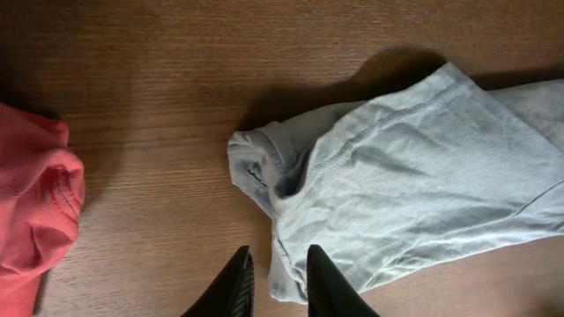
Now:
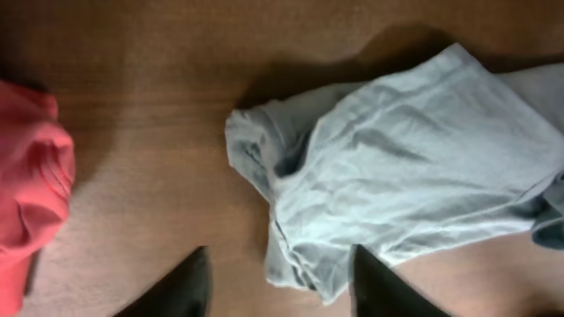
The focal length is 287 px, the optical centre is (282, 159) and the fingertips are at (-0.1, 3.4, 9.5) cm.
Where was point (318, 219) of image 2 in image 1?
[320, 234]
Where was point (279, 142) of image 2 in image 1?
[280, 162]
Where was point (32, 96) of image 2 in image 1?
[45, 124]
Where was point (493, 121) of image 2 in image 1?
[489, 137]
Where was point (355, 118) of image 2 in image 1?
[353, 137]
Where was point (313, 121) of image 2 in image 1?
[312, 141]
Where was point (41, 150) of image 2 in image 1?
[54, 175]
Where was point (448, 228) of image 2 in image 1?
[451, 240]
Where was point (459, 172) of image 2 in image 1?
[457, 185]
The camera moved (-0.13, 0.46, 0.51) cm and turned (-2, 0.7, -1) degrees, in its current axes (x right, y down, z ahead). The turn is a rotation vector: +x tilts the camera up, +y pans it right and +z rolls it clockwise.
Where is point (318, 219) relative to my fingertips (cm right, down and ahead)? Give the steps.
Match in image 1: (320, 234)
Lens distortion: small
Without the rotation = (320, 234) rotated by (2, -0.7, 1) degrees = (315, 224)
Shift in y = 224 - 219 = 5 px, too small to triangulate
Depth by eye ≈ 18.4 cm
Right of the camera = (x - centre x) · depth / focal length = (318 - 282) · 18.4 / 287 = 2.3 cm
Down from the camera = (y - centre y) · depth / focal length = (219 - 159) · 18.4 / 287 = 3.8 cm
Offset = (right, down, depth) - fingertips = (2.3, 3.8, 18.4) - (-0.1, 3.4, 9.5) = (2.4, 0.4, 8.9) cm
Between the fingers? no
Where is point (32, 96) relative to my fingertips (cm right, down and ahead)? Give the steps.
Match in image 1: (45, 124)
Lens distortion: small
Without the rotation = (45, 124) rotated by (2, -0.7, 1) degrees = (39, 109)
Shift in y = 109 - 96 = 13 px
Pixels from centre = 109 - 159 = -50 px
Depth = (focal length · move down - pixels from centre · move ahead) / shift = (287 · 0.46 - (-50) · 0.51) / 13 = (132.02 - (-25.5)) / 13 = 157.52 / 13 = 12.1 cm
Right of the camera ≈ -10.7 cm
Down from the camera ≈ -2.7 cm
Offset = (right, down, depth) - fingertips = (-10.7, -2.7, 12.1) - (-0.1, 3.4, 9.5) = (-10.6, -6.1, 2.6) cm
Between the fingers? no
